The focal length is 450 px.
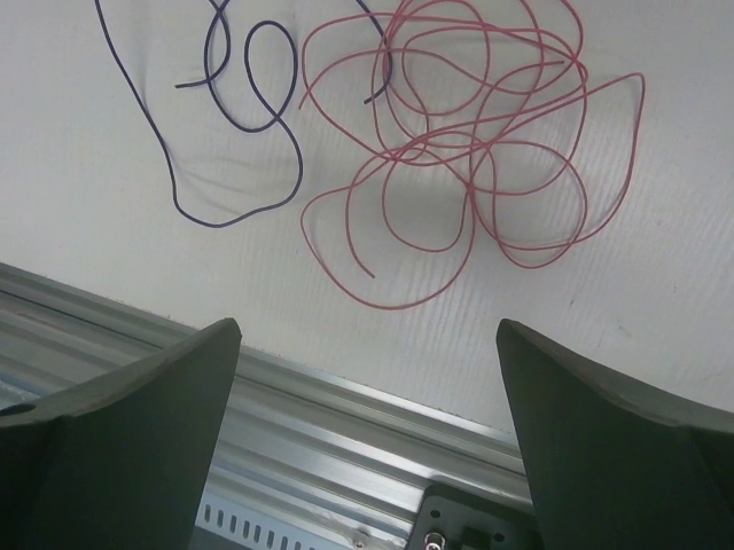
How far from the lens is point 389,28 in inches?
8.87

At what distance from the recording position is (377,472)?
297 millimetres

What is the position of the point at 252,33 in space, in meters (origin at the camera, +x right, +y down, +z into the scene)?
(-0.065, -0.132, 0.243)

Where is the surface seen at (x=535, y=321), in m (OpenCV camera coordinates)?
(0.090, 0.025, 0.245)

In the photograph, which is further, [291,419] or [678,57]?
[291,419]

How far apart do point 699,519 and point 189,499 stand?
0.11 meters

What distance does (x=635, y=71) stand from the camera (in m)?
0.20

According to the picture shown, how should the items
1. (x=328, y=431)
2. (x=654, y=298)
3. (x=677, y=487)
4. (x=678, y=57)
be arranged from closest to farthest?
(x=677, y=487)
(x=678, y=57)
(x=654, y=298)
(x=328, y=431)

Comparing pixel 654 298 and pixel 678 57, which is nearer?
pixel 678 57

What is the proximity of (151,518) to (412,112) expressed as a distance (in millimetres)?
207

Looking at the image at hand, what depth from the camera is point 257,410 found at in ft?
1.01

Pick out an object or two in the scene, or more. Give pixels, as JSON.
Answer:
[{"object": "red cable", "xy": [482, 149]}, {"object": "purple cable", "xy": [276, 119]}]

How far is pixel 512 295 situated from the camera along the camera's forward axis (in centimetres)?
24.4

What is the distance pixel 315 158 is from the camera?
25.2cm

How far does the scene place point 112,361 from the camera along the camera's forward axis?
1.080ft

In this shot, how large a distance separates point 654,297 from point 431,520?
190 mm

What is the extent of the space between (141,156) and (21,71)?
9.7cm

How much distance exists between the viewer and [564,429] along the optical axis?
99mm
